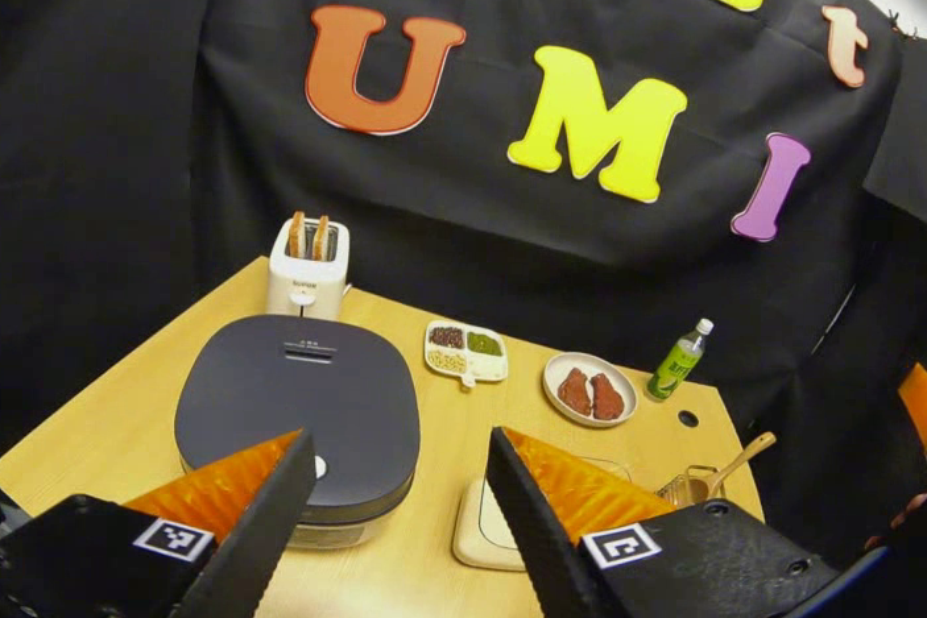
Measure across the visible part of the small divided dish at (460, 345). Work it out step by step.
True span ≈ 14.9 cm
Opposite edges: (423, 345), (508, 365)
Span in pixels = √((508 - 423)² + (365 - 345)²) = 87 px
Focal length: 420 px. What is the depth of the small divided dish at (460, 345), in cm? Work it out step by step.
Depth = focal length × true span / span in pixels = 420 × 14.9 / 87 = 71.9 cm
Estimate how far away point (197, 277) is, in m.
0.95
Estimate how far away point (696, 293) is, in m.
0.79
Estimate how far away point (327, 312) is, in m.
0.59
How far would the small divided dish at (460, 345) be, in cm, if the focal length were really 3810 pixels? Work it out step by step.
Depth = focal length × true span / span in pixels = 3810 × 14.9 / 87 = 652.5 cm
